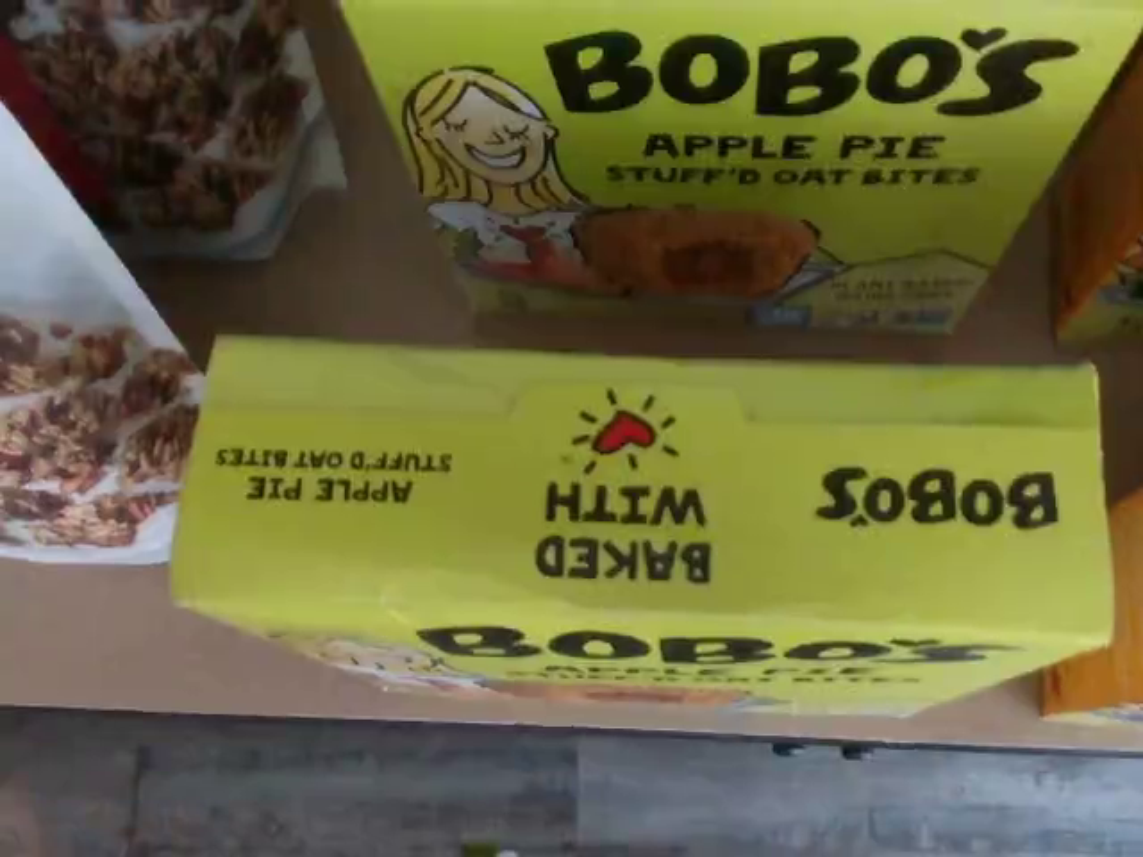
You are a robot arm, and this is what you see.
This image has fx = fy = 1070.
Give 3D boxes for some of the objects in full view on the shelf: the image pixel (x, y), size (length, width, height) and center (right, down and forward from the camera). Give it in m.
yellow-green snack box: [452, 522]; [0.152, 0.058, 0.155]; [0.016, 0.034, 0.253] m

